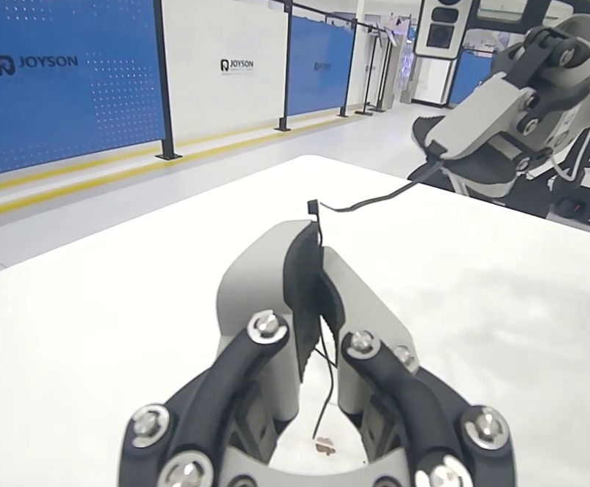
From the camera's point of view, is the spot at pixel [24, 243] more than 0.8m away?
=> Yes
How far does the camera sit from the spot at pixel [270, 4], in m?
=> Around 3.412m
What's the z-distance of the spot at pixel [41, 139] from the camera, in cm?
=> Around 182.3cm
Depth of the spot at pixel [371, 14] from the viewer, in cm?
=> Around 459.6cm
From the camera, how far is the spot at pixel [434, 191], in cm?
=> Around 64.8cm
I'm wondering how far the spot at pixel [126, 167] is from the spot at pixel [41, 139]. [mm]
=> Around 513mm
